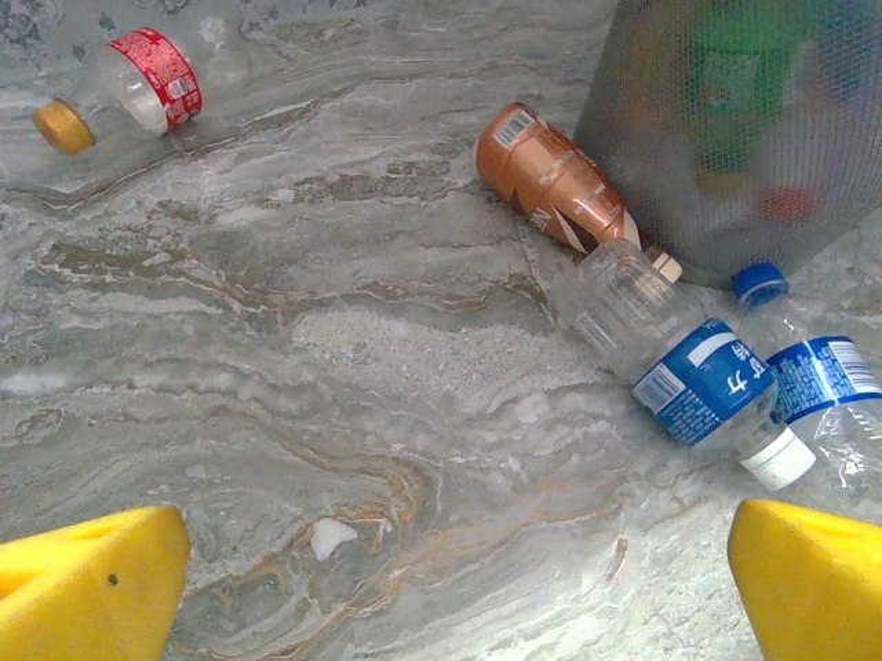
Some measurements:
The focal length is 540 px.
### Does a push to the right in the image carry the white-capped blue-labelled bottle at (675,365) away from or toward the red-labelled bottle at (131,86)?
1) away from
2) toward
1

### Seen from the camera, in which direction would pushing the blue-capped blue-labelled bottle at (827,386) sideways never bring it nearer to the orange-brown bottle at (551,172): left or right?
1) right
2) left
1

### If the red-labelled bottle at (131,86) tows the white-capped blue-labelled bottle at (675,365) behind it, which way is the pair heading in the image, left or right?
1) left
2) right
1

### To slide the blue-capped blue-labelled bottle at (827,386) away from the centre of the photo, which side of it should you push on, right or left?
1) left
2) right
1

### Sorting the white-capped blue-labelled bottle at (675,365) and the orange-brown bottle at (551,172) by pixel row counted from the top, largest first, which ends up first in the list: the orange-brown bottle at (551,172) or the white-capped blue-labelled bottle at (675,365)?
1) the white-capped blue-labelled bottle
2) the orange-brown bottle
1

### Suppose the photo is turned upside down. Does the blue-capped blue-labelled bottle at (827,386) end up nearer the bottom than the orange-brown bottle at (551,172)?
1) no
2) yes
1

